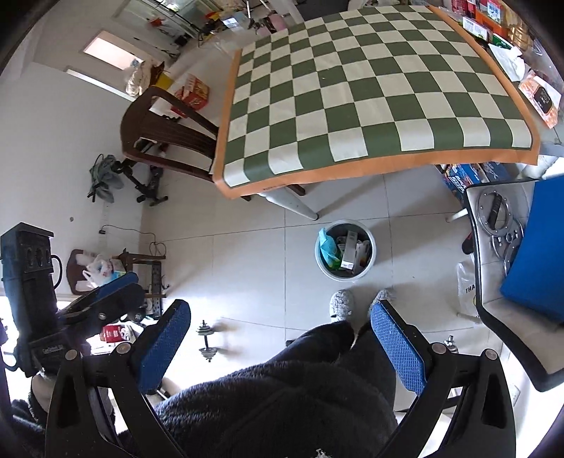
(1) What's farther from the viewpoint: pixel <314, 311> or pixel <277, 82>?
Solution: pixel <314, 311>
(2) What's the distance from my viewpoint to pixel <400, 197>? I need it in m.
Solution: about 0.98 m
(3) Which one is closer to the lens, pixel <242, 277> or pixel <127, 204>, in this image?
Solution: pixel <242, 277>
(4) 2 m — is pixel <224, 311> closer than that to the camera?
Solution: yes
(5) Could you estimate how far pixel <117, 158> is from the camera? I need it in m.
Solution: about 1.69 m
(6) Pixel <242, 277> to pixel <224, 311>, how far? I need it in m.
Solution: about 0.30 m
